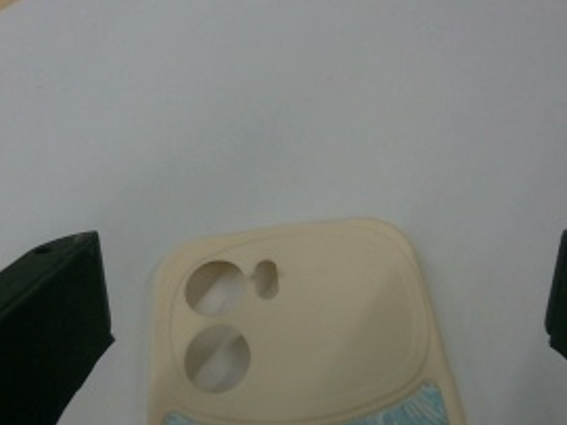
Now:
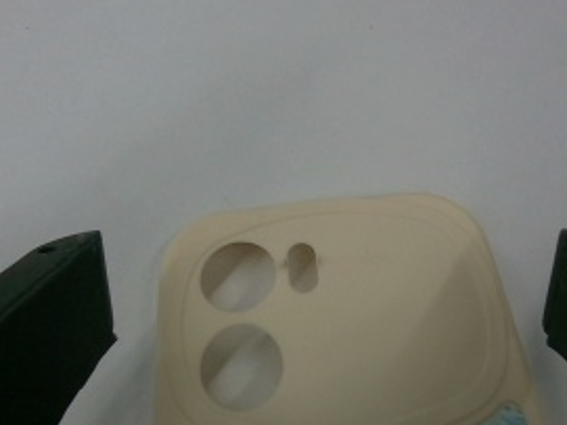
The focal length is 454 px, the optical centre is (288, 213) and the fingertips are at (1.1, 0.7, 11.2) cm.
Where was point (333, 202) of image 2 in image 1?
[293, 226]
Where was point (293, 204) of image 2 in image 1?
[261, 228]
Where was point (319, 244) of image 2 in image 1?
[281, 260]
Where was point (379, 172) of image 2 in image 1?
[334, 200]
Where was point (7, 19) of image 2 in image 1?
[24, 74]
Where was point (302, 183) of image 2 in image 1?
[270, 211]
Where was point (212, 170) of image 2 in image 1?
[196, 202]
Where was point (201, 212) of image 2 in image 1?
[187, 237]
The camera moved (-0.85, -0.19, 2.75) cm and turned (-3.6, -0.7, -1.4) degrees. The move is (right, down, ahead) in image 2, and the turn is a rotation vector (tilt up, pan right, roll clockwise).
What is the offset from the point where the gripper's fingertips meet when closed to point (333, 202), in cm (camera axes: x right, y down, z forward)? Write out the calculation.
In image 1: (293, 226)
Lens distortion: small
Without the rotation = (293, 226) rotated by (3.6, 0.7, 1.4) degrees = (299, 198)
Disparity in x = 299 - 333 = -34 px
Pixels from centre = 299 - 288 = 11 px
Depth = (focal length * move right - pixels from centre * move ahead) / disparity = (454 * (-0.85) - 11 * 2.75) / (-34) = (-385.9 - 30.25) / (-34) = -416.15 / (-34) = 12.2 cm
Right of the camera = (x - centre x) * depth / focal length = (333 - 288) * 12.2 / 454 = 1.2 cm
Down from the camera = (y - centre y) * depth / focal length = (202 - 213) * 12.2 / 454 = -0.3 cm
Offset = (right, down, depth) - fingertips = (1.2, -0.3, 12.2) - (1.1, 0.7, 11.2) = (0.1, -1.0, 1.0) cm
Between the fingers? maybe
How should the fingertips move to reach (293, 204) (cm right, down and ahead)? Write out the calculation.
In image 1: (261, 228)
Lens distortion: small
Without the rotation = (261, 228) rotated by (3.6, 0.7, 1.4) degrees = (267, 199)
Disparity in x = 267 - 293 = -26 px
Pixels from centre = 267 - 288 = -21 px
Depth = (focal length * move right - pixels from centre * move ahead) / disparity = (454 * (-0.85) - (-21) * 2.75) / (-26) = (-385.9 - (-57.75)) / (-26) = -328.15 / (-26) = 12.6 cm
Right of the camera = (x - centre x) * depth / focal length = (293 - 288) * 12.6 / 454 = 0.1 cm
Down from the camera = (y - centre y) * depth / focal length = (204 - 213) * 12.6 / 454 = -0.2 cm
Offset = (right, down, depth) - fingertips = (0.1, -0.2, 12.6) - (1.1, 0.7, 11.2) = (-1.0, -0.9, 1.4) cm
Between the fingers? no
